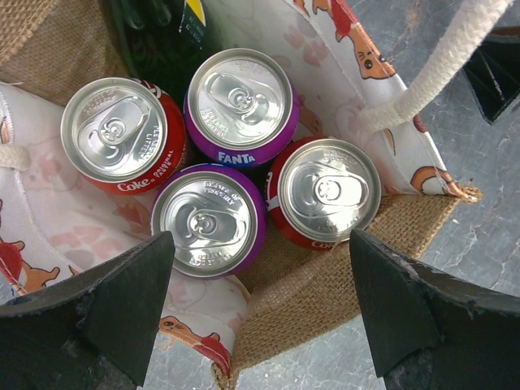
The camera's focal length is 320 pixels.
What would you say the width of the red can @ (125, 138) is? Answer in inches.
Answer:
around 2.3 in
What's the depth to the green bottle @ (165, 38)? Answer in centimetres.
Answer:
around 16.1 cm
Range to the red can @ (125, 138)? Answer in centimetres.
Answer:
around 15.9 cm
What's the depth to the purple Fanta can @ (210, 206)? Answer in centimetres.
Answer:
around 16.2 cm
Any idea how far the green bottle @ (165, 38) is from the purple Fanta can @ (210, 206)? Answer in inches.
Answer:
around 3.5 in
